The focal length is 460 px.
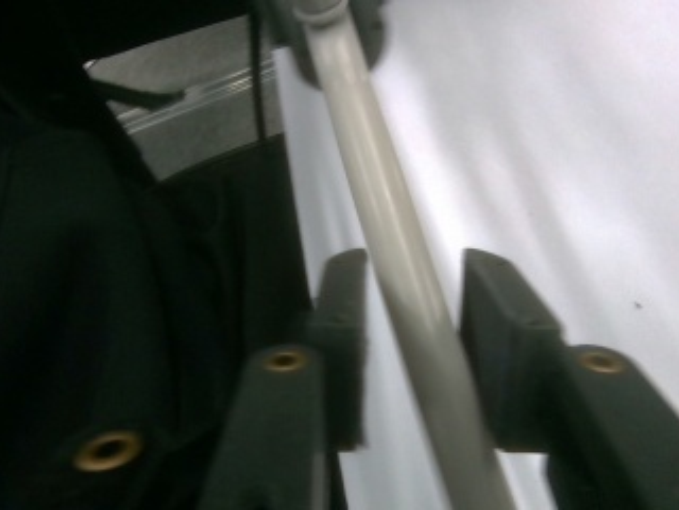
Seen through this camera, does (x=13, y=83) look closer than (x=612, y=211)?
No

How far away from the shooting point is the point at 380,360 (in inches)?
7.74

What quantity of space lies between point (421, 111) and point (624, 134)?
104mm

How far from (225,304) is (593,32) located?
0.271m

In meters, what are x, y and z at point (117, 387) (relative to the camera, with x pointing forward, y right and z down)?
(0.242, -0.112, 0.067)

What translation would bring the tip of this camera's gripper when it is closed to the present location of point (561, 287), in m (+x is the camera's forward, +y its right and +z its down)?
(0.076, 0.076, 0.007)

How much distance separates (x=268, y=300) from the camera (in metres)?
0.304

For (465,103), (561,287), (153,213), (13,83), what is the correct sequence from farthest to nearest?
(13,83) > (153,213) > (465,103) > (561,287)

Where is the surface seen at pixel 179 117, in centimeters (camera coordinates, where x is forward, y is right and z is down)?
(130.6, -43.9, -37.8)

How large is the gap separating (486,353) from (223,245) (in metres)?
0.270

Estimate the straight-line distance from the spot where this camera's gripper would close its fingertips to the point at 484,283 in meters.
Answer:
0.028

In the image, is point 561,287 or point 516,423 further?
point 561,287

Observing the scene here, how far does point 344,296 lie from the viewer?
84 mm

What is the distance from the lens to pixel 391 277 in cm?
9.8

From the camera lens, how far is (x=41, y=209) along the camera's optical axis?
26.4 cm

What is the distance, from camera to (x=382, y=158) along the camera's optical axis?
0.114 meters

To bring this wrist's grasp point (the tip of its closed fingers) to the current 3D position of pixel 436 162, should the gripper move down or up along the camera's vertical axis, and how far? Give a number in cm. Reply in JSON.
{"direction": "up", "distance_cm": 5.4}

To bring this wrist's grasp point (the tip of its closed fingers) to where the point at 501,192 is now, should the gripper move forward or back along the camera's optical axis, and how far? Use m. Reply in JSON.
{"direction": "forward", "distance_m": 0.105}

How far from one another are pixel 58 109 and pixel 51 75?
0.029 m

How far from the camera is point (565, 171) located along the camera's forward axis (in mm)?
211

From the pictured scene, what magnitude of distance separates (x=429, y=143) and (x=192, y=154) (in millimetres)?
1092

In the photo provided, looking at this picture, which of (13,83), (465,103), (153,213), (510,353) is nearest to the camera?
(510,353)

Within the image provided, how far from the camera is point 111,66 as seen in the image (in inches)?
59.60

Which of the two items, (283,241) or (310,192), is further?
(283,241)

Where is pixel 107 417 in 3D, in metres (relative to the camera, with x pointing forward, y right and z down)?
(0.235, -0.114, 0.080)

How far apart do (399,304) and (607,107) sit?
0.635 feet

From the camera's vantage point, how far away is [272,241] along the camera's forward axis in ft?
1.077
